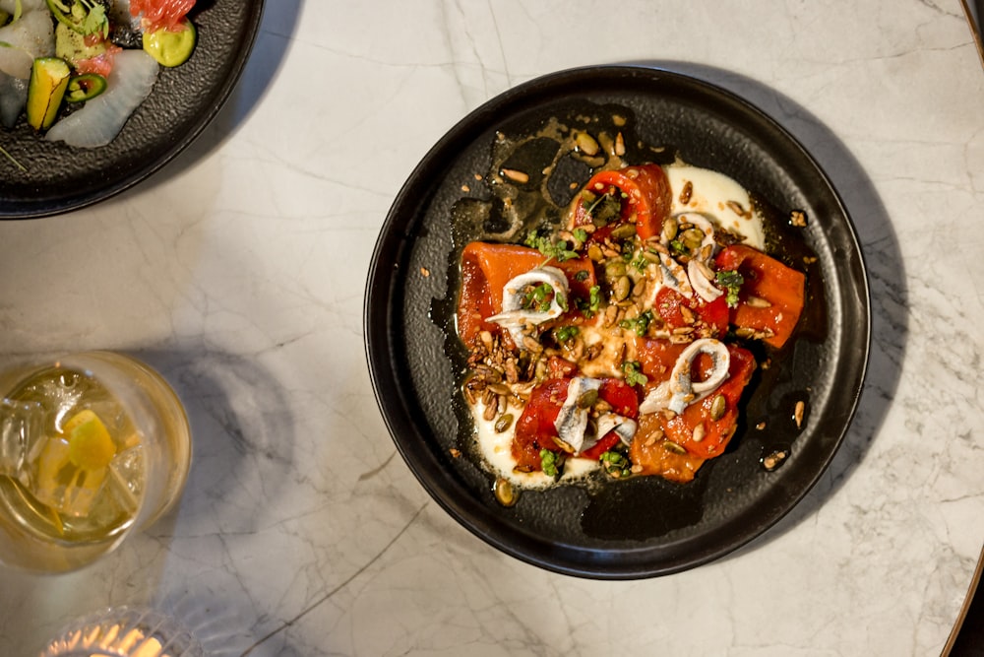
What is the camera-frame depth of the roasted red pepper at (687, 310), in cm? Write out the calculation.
Edges: (653, 309), (730, 319)
True size parallel to the image plane ≈ 4.1 cm
Size in pixels = sqrt((730 - 653)^2 + (319 - 309)^2) = 78 px
Focal length ≈ 1590 px
Distance = focal length * true size / size in pixels = 1590 * 4.1 / 78 = 83.6 cm
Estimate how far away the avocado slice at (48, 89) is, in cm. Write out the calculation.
Edges: (54, 57), (39, 130)
True size parallel to the image plane ≈ 4.1 cm
Size in pixels = sqrt((54 - 39)^2 + (130 - 57)^2) = 75 px
Distance = focal length * true size / size in pixels = 1590 * 4.1 / 75 = 86.9 cm
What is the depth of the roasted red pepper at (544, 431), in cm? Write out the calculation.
Edges: (517, 420), (636, 420)
True size parallel to the image plane ≈ 6.3 cm
Size in pixels = 636 - 517 = 119 px
Distance = focal length * true size / size in pixels = 1590 * 6.3 / 119 = 84.2 cm
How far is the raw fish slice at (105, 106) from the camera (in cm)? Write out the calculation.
Edges: (151, 56), (70, 146)
True size parallel to the image plane ≈ 6.6 cm
Size in pixels = sqrt((151 - 70)^2 + (146 - 56)^2) = 121 px
Distance = focal length * true size / size in pixels = 1590 * 6.6 / 121 = 86.7 cm
